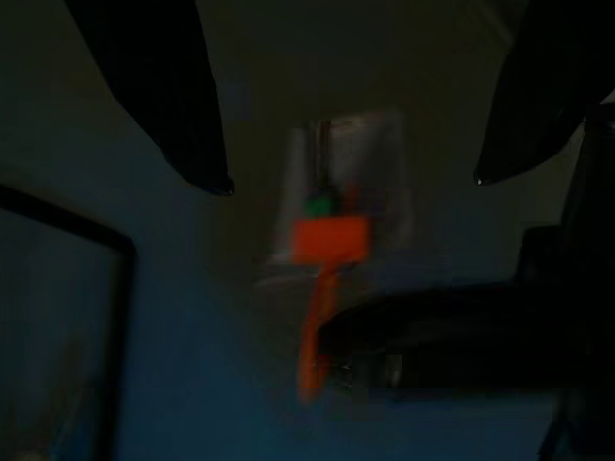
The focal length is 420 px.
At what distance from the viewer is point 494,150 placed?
0.322 feet

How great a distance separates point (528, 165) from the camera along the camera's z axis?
0.091 m

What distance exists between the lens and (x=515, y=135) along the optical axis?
0.293 feet

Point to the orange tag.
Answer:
(331, 242)

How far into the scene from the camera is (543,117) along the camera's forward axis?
80 mm

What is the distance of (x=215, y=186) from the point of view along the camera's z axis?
0.330ft

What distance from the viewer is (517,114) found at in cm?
8.7

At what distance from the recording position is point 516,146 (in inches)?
3.54
